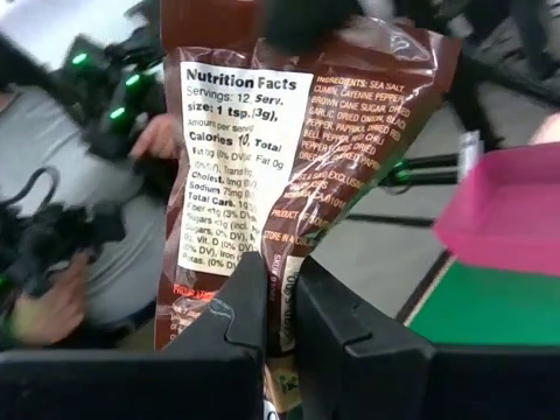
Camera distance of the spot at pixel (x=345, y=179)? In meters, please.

0.093

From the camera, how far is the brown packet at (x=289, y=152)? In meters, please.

0.100

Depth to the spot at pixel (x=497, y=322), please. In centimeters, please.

47.5

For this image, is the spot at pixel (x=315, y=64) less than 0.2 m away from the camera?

yep

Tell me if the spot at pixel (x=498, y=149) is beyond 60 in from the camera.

nope

